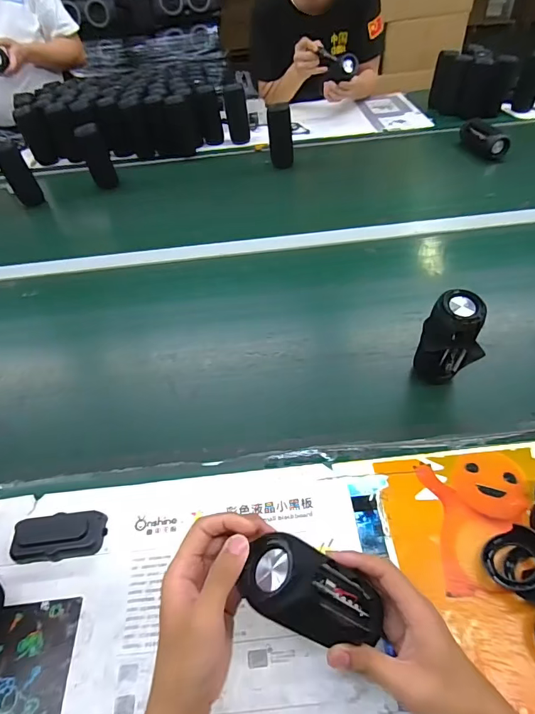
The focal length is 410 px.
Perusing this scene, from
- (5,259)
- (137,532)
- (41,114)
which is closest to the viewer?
(137,532)

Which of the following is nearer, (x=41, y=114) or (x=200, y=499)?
(x=200, y=499)

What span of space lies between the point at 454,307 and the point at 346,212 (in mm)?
1185

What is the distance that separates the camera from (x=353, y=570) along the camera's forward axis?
38.1 centimetres

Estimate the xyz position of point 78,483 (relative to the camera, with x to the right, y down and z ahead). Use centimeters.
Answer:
(-25.5, 17.1, 54.8)

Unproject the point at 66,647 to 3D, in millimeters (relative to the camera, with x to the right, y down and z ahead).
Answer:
(-214, 308, 431)

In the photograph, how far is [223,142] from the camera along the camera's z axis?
1326 millimetres

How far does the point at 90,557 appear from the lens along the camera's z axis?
48.8cm

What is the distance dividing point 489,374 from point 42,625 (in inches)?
28.04

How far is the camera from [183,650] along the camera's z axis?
30.7 centimetres

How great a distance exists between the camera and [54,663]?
423 millimetres

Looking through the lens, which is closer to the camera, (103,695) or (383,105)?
(103,695)

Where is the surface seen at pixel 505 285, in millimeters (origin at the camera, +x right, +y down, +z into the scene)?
(594, -178, 1014)

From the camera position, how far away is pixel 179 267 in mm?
968

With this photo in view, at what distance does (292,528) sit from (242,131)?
125.1 centimetres

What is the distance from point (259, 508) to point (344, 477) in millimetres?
118

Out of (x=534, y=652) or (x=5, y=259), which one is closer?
(x=534, y=652)

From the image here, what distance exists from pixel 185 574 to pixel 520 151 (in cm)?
137.0

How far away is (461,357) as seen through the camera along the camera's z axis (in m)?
0.580

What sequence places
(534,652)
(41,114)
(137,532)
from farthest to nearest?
1. (41,114)
2. (137,532)
3. (534,652)

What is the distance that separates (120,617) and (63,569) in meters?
0.096

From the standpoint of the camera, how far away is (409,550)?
46.5 cm

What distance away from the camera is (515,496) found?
19.66 inches
